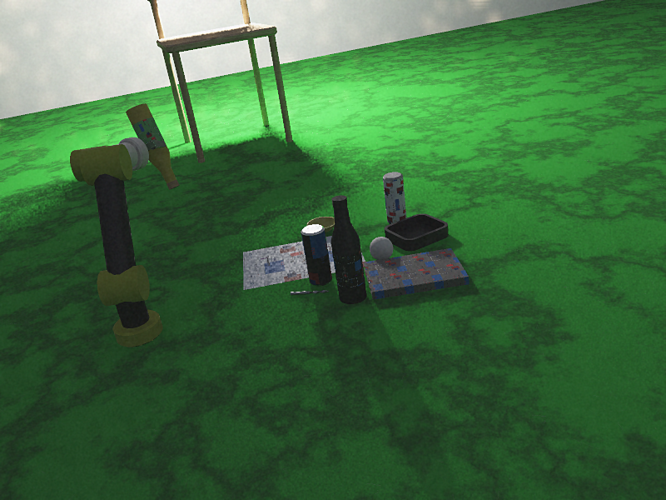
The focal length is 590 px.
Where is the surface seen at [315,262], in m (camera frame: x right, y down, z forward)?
(-0.040, 0.029, 1.320)

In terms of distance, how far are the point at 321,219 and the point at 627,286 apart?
0.796 metres

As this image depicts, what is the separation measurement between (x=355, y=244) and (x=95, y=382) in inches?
22.45

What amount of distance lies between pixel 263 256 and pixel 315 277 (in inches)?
9.62

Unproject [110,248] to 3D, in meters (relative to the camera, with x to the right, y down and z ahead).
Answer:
(-0.447, -0.003, 1.187)

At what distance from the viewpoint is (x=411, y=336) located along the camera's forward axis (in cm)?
112.7

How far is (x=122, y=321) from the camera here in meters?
1.225

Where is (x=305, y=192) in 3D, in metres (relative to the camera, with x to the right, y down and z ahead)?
(-0.091, -0.188, 1.925)

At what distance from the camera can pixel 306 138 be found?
2.515 metres

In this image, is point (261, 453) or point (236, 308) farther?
point (236, 308)

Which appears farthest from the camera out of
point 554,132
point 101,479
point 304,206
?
point 554,132

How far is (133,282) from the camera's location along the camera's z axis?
117.7 centimetres

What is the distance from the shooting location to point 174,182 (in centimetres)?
160.2

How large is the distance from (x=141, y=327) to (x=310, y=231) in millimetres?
407

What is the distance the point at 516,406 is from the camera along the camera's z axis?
0.922 m

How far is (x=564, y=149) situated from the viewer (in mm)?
1953

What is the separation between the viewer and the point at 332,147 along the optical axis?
7.707 ft

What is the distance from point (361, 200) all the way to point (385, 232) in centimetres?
30.3

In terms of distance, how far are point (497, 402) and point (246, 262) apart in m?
0.783

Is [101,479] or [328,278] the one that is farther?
[328,278]

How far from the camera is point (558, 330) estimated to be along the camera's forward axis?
1.081 metres

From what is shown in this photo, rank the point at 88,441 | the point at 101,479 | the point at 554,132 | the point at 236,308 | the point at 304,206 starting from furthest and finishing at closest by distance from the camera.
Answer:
the point at 554,132 → the point at 304,206 → the point at 236,308 → the point at 88,441 → the point at 101,479

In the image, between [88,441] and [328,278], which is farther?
[328,278]
